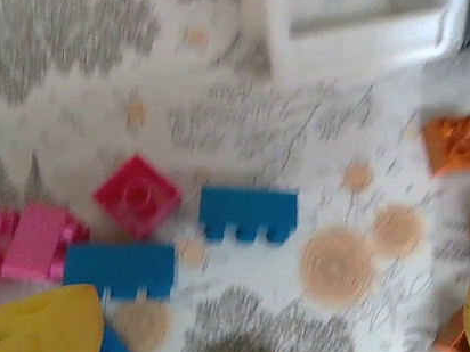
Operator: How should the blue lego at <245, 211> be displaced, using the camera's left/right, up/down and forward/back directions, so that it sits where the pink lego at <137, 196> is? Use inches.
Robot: 2.1 to the left / 0.2 up / 0.2 forward
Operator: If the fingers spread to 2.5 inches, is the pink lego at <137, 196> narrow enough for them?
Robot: yep
